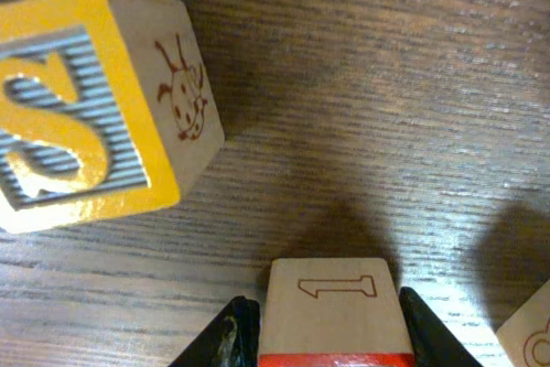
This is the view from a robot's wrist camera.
Prompt: Which way to the block at pixel (90, 131) from the tool tip, left or right?
Response: That's left.

Prompt: please estimate depth for the block at pixel (90, 131)
Response: Roughly 49 millimeters.

Prompt: Compute the up-down displacement of the block at pixel (90, 131) from the gripper's pointing axis in the gripper's own frame.
Response: Move 58 millimeters up.

